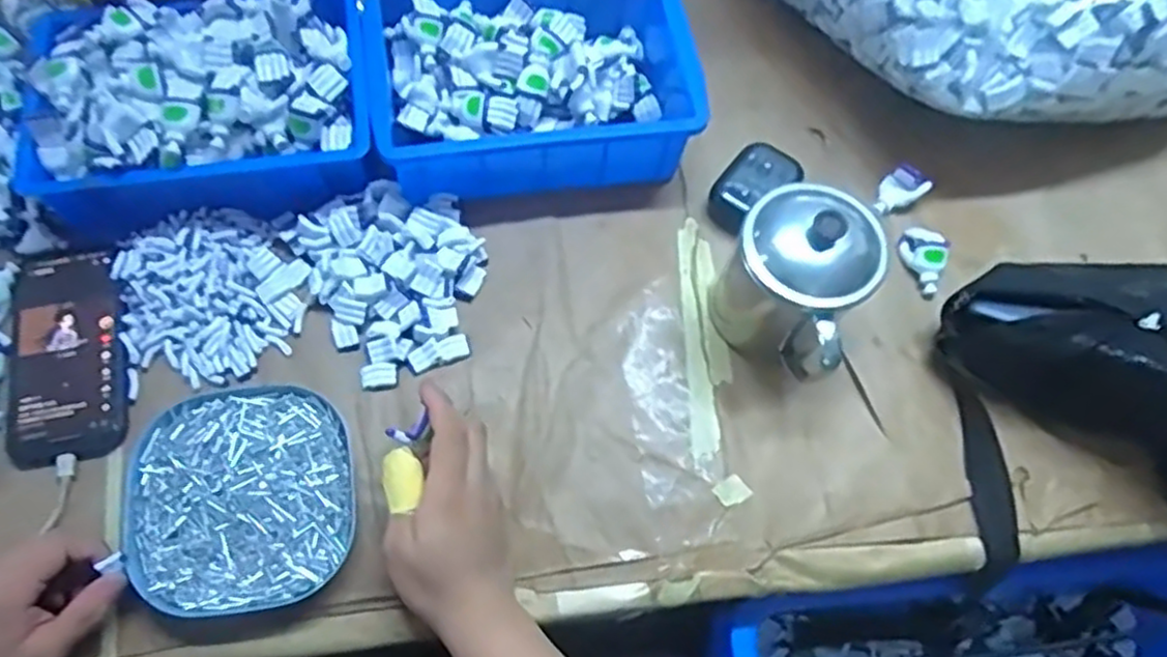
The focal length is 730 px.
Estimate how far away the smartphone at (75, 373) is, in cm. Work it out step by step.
Edge pixels: (64, 256), (76, 459)
Physical size across the view ≈ 14.9 cm
Apparent size = √((76 - 64)² + (459 - 256)²) = 203 px
Distance from the camera = focal length · physical size / apparent size = 730 · 14.9 / 203 = 53.6 cm
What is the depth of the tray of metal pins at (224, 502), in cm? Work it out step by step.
Edge pixels: (123, 502), (356, 502)
Physical size across the view ≈ 15.3 cm
Apparent size = 356 - 123 = 233 px
Distance from the camera = focal length · physical size / apparent size = 730 · 15.3 / 233 = 47.9 cm
